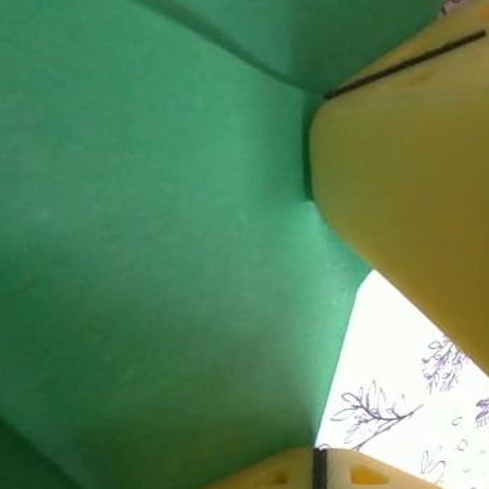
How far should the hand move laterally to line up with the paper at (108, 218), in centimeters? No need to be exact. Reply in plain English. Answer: Measured sideways from the fingers, the position of the paper at (108, 218) is 2 centimeters left.
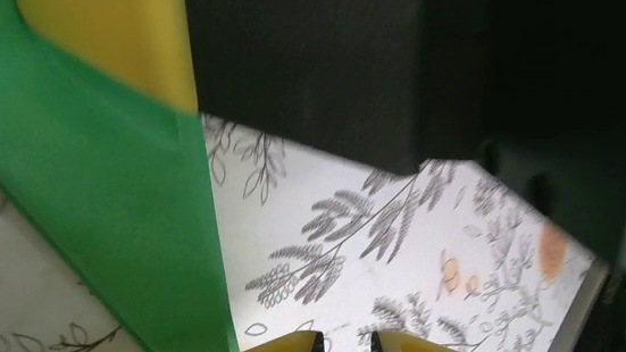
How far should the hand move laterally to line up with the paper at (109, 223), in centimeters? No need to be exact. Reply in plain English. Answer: Measured sideways from the fingers, the position of the paper at (109, 223) is 5 centimeters left.
